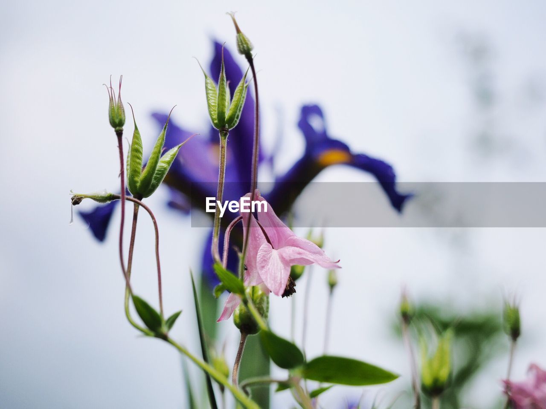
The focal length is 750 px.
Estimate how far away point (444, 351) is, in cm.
22.9
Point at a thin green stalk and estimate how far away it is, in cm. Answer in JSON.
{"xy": [219, 196], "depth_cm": 22.1}
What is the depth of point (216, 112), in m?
0.223
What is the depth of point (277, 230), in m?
0.248
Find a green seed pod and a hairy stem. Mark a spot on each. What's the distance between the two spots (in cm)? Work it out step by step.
Green seed pod: at (436, 365), depth ≈ 23.0 cm
Hairy stem: at (254, 159), depth ≈ 21.0 cm
Difference in the image plane ≈ 8.3 cm
Depth difference = 23.0 - 21.0 = 2.0 cm
Distance = √(difference in the image plane² + depth difference²) = √(8.3² + 2.0²) = 8.5 cm
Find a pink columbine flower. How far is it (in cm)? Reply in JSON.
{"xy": [273, 254], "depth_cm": 23.4}
